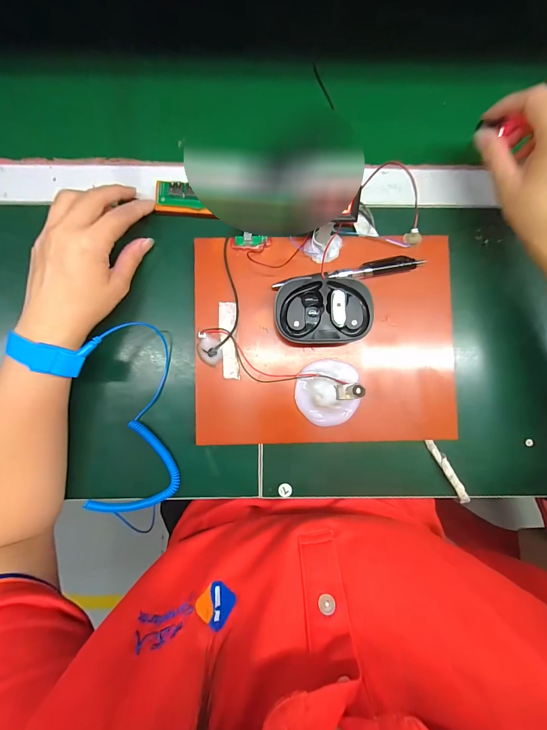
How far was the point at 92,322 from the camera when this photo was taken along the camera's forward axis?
0.935ft

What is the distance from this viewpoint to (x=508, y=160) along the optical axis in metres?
0.267

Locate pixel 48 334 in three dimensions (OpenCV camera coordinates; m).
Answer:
(-0.185, -0.025, 0.263)

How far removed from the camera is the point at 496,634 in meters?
0.183

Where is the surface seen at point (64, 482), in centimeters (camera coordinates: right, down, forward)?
(-20.0, 11.2, 30.7)

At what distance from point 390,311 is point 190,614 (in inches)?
11.66

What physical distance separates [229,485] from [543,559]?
583mm

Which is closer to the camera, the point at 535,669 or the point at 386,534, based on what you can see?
the point at 535,669

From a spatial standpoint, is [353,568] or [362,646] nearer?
[362,646]

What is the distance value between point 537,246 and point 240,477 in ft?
1.112

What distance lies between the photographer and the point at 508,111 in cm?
26.1

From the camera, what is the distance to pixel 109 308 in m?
0.296

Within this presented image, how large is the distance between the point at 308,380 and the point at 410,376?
0.332 ft

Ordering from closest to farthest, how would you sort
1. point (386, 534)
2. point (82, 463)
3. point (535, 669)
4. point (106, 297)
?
point (535, 669) < point (386, 534) < point (106, 297) < point (82, 463)

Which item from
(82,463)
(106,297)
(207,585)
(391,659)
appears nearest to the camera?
(391,659)

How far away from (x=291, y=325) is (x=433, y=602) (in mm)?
224

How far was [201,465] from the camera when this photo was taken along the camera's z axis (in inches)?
12.62

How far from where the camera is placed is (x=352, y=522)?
0.906 ft

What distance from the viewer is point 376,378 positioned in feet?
1.037

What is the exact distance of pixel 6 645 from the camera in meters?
0.199

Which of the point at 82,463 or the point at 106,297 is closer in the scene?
the point at 106,297

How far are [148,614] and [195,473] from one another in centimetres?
11.6

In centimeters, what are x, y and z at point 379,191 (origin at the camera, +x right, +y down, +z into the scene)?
(11.3, -18.4, 34.2)
